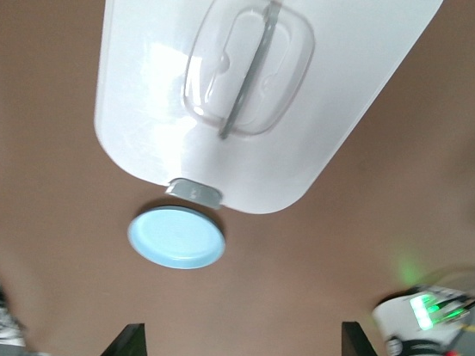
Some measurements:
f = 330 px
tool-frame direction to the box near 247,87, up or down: up
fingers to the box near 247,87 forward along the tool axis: 0.154m
